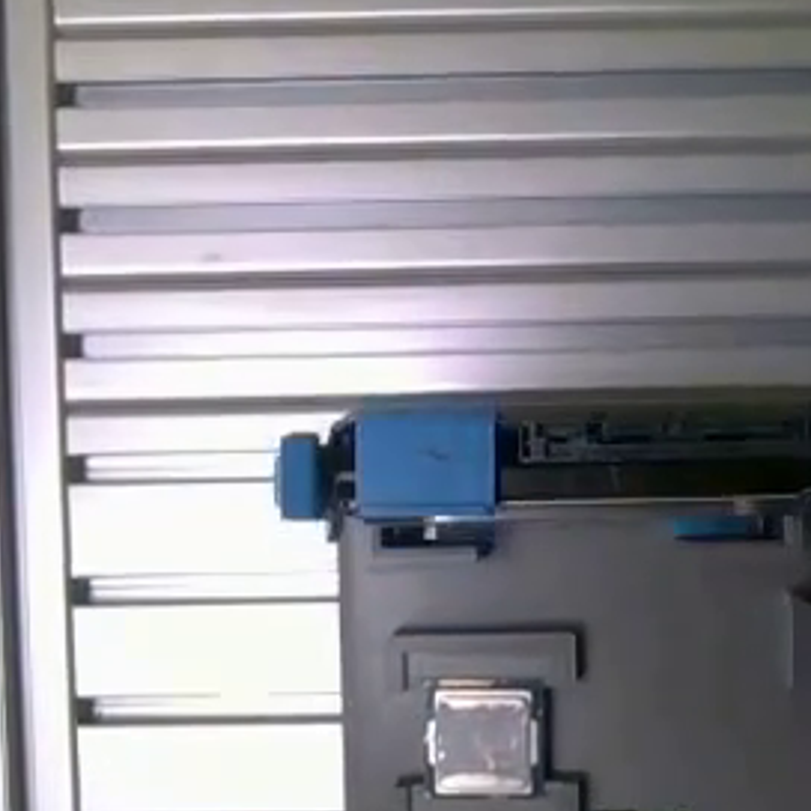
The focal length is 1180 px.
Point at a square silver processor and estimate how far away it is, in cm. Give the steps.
Position in the image: (484, 726)
Edges: (427, 740), (541, 740)
Apparent size = 541 - 427 = 114 px
Real size ≈ 3.5 cm
Depth = focal length * real size / apparent size = 1180 * 3.5 / 114 = 36.2 cm
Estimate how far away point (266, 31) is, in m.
0.371
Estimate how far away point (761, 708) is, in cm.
37.3
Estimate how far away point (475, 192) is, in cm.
37.4
